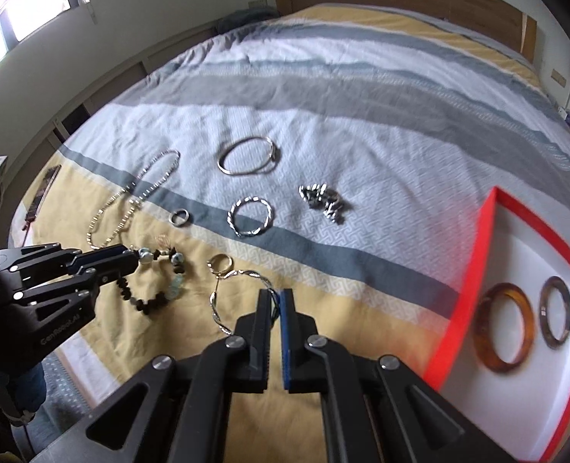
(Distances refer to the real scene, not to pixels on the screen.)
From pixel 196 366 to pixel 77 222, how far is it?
0.322 m

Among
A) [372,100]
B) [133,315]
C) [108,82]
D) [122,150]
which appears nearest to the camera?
[133,315]

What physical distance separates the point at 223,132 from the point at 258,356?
28.9cm

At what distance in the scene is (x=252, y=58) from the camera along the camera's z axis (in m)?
0.501

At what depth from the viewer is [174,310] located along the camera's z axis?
0.162 metres

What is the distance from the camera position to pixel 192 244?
7.92 inches

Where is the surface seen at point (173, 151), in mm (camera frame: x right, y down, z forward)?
(-152, -110, 283)

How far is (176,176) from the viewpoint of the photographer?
0.829 ft

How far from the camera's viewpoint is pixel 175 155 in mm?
278

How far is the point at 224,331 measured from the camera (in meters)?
0.150

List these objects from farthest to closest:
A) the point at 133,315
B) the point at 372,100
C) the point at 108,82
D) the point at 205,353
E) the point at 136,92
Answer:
the point at 108,82 > the point at 136,92 > the point at 372,100 > the point at 133,315 > the point at 205,353

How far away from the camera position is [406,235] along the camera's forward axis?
0.557 feet

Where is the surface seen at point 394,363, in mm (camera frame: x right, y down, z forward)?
(36, 43, 63)

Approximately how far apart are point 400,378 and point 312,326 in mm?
43

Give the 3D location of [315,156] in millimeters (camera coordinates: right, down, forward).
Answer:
(32, -77, 231)

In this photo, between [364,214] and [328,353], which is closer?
[328,353]

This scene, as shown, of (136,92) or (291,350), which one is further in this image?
(136,92)

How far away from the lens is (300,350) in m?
0.075

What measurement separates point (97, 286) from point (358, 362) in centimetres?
15.3

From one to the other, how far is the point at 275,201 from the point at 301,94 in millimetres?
227

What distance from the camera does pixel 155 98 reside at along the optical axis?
423 mm

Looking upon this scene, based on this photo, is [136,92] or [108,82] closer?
[136,92]

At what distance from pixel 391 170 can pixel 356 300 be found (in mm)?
136
